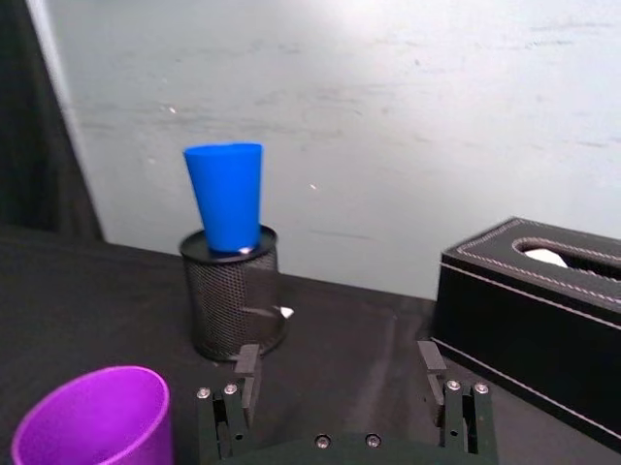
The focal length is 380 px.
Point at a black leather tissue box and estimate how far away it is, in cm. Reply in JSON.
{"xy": [531, 324], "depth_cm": 25.9}
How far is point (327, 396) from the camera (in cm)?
29.0
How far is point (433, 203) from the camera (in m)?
0.65
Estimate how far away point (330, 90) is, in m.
0.65
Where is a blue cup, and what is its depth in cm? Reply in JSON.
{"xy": [225, 170], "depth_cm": 28.5}
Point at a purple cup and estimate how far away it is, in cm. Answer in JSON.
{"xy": [107, 417], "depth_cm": 20.7}
